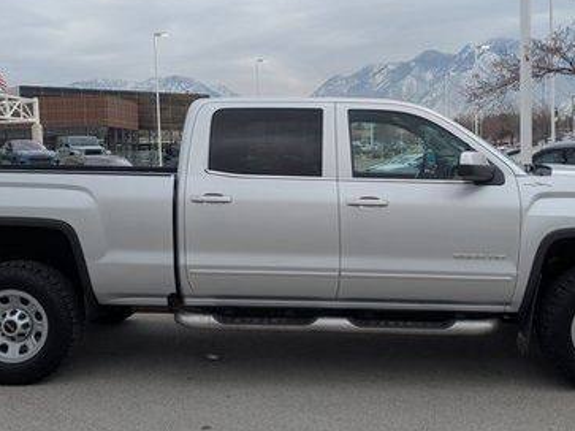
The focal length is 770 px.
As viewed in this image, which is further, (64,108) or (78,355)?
(64,108)

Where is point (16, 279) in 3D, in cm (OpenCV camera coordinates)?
(-183, 43, 523)

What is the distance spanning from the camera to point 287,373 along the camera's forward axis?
5.56 meters

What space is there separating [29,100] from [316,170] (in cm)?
5219

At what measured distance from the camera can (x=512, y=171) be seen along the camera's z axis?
509 centimetres

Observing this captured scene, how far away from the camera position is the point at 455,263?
5025 mm

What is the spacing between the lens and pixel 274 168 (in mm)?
5241

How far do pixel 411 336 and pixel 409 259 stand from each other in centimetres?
167

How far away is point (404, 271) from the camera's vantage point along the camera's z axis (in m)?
5.07

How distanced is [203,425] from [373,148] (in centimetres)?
215

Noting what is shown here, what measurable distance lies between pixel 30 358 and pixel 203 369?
47.4 inches

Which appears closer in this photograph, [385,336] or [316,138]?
[316,138]

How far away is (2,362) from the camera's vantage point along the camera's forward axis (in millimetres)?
5243

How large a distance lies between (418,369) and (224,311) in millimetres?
1497

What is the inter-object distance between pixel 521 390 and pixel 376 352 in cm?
130

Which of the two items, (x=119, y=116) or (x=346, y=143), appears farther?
(x=119, y=116)

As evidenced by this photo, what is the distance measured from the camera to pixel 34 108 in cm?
5423

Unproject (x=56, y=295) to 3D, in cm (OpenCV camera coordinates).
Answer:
(-155, 54, 519)

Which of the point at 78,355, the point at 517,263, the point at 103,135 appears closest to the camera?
the point at 517,263

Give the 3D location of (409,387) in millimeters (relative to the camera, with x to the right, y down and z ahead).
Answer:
(827, 1164, 5200)

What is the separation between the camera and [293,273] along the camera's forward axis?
5.12m

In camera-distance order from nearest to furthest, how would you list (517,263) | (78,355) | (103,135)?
(517,263), (78,355), (103,135)

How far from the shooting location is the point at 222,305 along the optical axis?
17.5 feet
